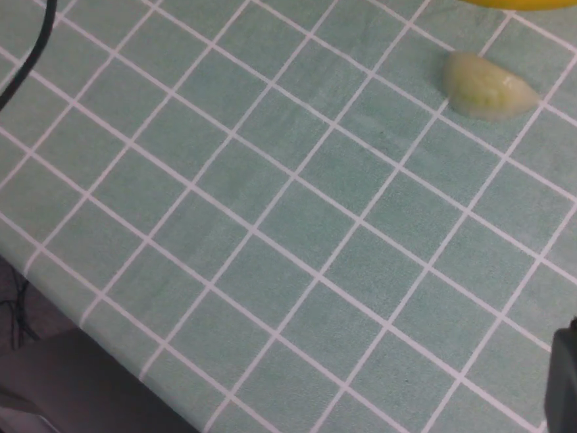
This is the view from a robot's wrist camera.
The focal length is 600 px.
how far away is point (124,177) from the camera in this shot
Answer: 37.5 centimeters
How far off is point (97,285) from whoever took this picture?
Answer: 36.1 centimeters
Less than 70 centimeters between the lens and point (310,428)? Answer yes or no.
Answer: yes
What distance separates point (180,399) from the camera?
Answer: 33.6 centimeters
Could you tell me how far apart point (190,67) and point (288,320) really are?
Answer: 17.2 centimeters
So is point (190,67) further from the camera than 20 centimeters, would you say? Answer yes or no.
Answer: yes
